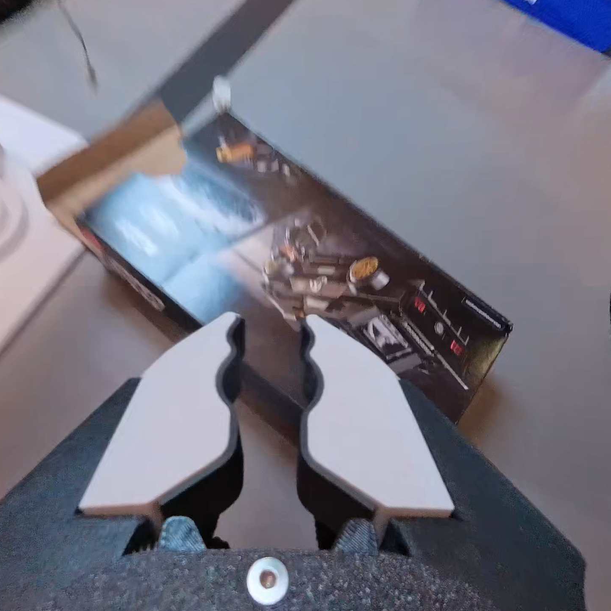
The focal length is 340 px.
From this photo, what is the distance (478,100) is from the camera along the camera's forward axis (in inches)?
17.26

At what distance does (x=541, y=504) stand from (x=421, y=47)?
49.4 centimetres

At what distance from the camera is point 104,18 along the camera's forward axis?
369 mm

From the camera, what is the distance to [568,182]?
41.3 centimetres

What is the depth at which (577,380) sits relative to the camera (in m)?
0.312

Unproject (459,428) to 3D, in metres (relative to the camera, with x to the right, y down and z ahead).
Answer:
(0.119, 0.099, 0.269)

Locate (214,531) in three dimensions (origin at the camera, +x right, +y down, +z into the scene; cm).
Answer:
(-5.9, 14.7, 20.0)

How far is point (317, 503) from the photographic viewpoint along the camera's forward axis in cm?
6.8

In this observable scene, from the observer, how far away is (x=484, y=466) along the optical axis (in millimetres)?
71

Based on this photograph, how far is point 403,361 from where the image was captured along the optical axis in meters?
0.217

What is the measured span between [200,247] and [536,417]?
0.965 feet

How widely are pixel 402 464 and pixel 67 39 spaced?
0.475 meters

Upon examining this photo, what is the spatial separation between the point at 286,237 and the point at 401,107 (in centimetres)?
26.2

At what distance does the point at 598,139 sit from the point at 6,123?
61.0cm

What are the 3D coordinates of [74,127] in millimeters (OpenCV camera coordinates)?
(-206, -154, 305)

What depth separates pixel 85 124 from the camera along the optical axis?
0.310 meters

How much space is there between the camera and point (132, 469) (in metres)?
0.062

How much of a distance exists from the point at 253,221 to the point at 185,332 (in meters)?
0.088

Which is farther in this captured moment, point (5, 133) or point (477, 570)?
point (5, 133)
